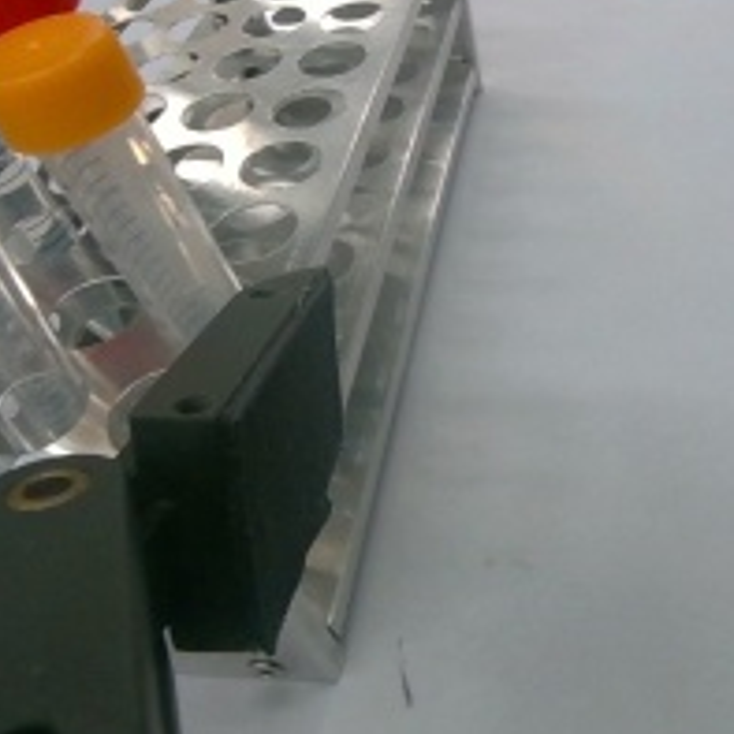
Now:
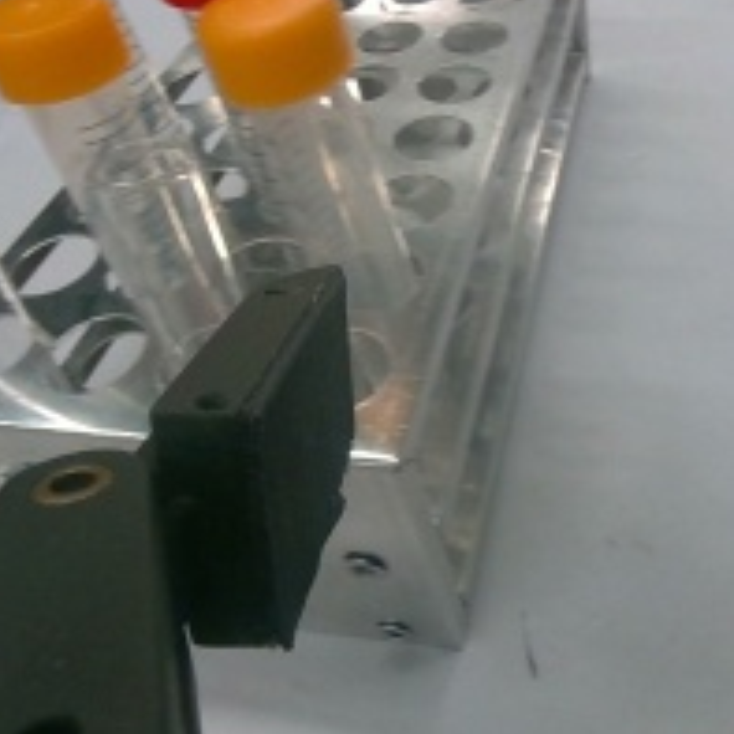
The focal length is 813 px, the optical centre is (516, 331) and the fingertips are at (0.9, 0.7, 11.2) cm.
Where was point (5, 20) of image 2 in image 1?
out of view
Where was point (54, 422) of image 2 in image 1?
out of view
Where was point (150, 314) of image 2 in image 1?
out of view
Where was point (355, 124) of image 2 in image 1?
[164, 161]
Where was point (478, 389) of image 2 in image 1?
[346, 415]
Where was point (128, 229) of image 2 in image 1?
out of view
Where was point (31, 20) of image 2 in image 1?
out of view
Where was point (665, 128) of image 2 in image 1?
[555, 136]
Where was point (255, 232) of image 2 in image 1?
[73, 278]
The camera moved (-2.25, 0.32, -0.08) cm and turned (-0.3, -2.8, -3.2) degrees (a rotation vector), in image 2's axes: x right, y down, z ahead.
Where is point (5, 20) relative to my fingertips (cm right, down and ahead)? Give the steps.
In image 1: out of view, so can't triangulate
Depth by eye ≈ 12.2 cm
Right of the camera = (x - centre x) × depth / focal length = (5 - 516) × 12.2 / 813 = -7.7 cm
Down from the camera = (y - centre y) × depth / focal length = (20 - 331) × 12.2 / 813 = -4.7 cm
From the fingertips = (right, down, depth) - fingertips = (-7.7, -4.7, 12.2) - (0.9, 0.7, 11.2) = (-8.6, -5.4, 1.0) cm
Would closing now pinch that exact spot? no
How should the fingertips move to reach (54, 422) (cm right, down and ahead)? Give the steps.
In image 1: out of view, so can't triangulate
Depth by eye ≈ 14.1 cm
Right of the camera = (x - centre x) × depth / focal length = (54 - 516) × 14.1 / 813 = -8.0 cm
Down from the camera = (y - centre y) × depth / focal length = (422 - 331) × 14.1 / 813 = 1.6 cm
From the fingertips = (right, down, depth) - fingertips = (-8.0, 1.6, 14.1) - (0.9, 0.7, 11.2) = (-8.9, 0.9, 2.9) cm
Would closing now pinch that exact spot? no
